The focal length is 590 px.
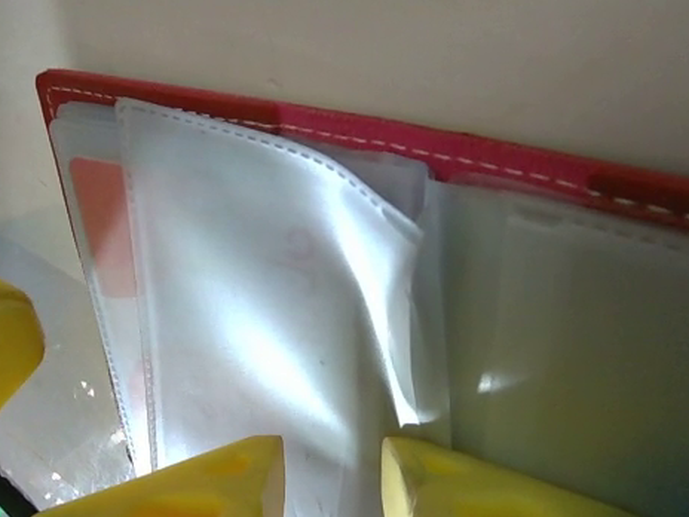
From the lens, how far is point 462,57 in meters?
0.063

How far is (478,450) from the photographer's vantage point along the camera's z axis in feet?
0.263

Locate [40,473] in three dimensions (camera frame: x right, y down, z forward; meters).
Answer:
(-0.132, 0.093, 0.249)

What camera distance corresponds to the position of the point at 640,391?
65 millimetres

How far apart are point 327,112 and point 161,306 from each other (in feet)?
0.183

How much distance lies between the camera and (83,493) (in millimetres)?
219

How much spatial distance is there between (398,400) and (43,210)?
0.107m

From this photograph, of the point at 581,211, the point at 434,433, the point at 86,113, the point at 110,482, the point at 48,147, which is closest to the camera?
the point at 581,211

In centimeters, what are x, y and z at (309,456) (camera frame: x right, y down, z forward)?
(-0.6, 3.4, 10.0)

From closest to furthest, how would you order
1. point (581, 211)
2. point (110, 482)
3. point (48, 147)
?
point (581, 211) → point (48, 147) → point (110, 482)

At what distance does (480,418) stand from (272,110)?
5.0 cm

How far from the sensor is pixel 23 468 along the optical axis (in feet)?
0.870

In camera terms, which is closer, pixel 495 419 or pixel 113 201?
pixel 495 419

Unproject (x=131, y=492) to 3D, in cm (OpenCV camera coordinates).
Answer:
(-2.6, 2.9, 7.0)

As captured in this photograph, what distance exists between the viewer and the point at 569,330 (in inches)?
2.59

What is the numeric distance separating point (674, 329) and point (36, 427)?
233 millimetres

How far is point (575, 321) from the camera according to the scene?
0.065m

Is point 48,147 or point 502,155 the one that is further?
point 48,147

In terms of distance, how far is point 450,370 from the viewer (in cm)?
7.7

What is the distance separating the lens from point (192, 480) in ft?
0.241

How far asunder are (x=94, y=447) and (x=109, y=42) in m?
0.140

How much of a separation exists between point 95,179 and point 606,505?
0.099 metres

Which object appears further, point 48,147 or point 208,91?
point 48,147
